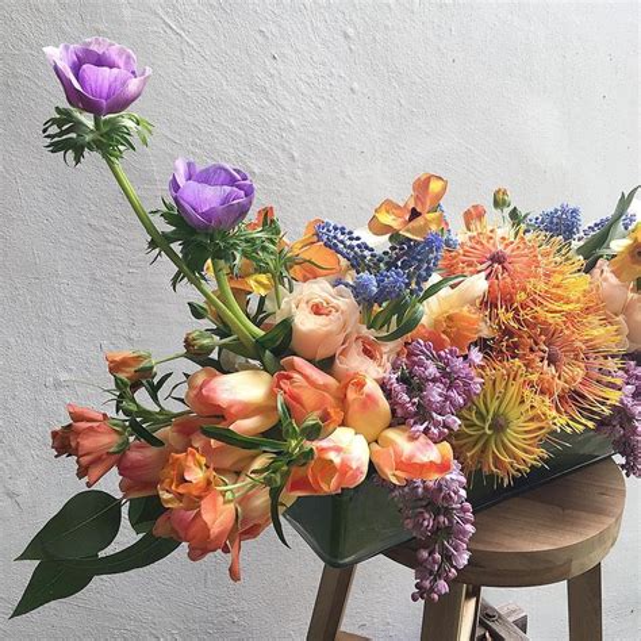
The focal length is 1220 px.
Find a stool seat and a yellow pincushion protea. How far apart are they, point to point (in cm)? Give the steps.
Stool seat: pixel (542, 532), depth: about 114.9 cm
Yellow pincushion protea: pixel (505, 423), depth: about 101.9 cm
Gap across the image: about 12.6 cm
Depth gap = 114.9 - 101.9 = 13.0 cm
Straight-line distance = sqrt(gap across the image^2 + depth gap^2) = sqrt(12.6^2 + 13.0^2) = 18.1 cm
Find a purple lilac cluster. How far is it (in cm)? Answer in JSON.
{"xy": [437, 529], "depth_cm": 97.1}
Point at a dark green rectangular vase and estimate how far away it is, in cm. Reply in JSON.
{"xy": [380, 518], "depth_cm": 105.3}
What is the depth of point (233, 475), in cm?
92.6
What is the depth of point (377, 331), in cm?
99.7
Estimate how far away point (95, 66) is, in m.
0.886
